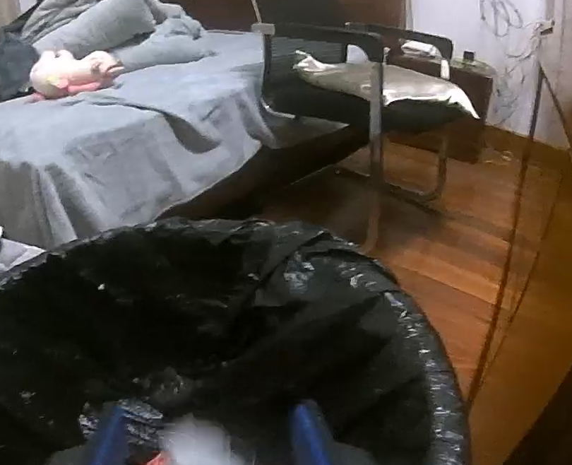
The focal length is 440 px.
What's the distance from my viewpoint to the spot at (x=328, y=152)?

I'd estimate 178.2cm.

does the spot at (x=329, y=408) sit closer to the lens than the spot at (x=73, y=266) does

Yes.

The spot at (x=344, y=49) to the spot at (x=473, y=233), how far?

Approximately 79.3cm.

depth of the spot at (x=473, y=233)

Maybe 144.5cm.

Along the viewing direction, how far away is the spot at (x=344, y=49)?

Roughly 150.5cm.

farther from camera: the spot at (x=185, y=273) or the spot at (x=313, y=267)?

The spot at (x=185, y=273).

